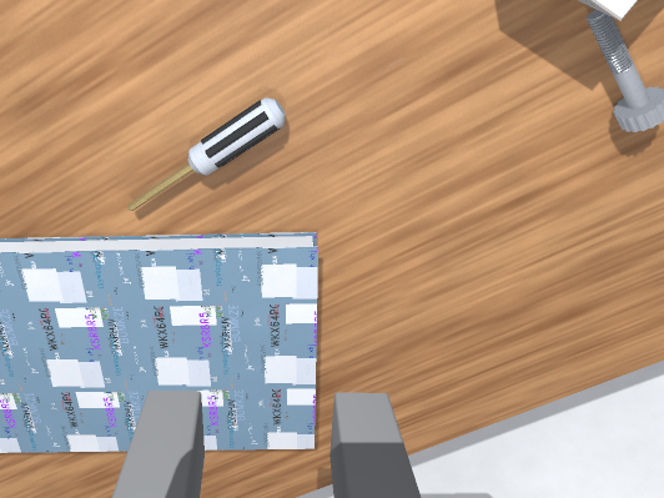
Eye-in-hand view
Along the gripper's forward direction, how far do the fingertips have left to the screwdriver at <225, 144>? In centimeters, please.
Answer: 16.2 centimeters
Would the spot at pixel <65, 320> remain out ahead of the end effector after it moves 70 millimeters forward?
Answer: yep
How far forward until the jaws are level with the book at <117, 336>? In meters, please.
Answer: 0.167 meters
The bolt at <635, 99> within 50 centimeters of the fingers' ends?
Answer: yep
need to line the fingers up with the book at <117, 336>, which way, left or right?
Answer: left
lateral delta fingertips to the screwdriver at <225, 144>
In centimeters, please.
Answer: 1.8 centimeters to the left
